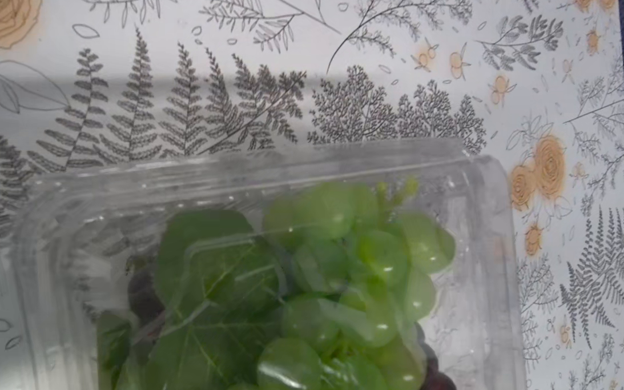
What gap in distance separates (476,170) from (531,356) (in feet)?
0.46

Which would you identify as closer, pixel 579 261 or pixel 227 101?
pixel 227 101

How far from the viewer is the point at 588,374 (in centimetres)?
36.3

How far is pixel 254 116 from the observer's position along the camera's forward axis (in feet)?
0.60

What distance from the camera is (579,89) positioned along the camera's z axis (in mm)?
375

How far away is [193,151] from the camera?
162 mm

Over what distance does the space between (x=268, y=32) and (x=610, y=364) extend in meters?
0.40

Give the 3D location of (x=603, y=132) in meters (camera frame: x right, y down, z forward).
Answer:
(0.237, -0.045, 0.398)

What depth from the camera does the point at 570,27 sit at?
0.37 metres

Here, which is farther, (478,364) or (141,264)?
(478,364)

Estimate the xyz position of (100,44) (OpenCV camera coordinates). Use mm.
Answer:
(-82, -54, 142)

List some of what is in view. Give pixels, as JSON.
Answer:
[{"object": "clear punnet", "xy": [490, 264]}, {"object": "green grapes", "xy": [332, 377]}]

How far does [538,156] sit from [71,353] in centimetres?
33.4

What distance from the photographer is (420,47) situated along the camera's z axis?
259 mm

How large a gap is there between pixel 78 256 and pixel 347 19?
176 mm

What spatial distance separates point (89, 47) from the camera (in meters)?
0.14

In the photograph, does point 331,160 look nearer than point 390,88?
Yes

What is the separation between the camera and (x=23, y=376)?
0.366 ft
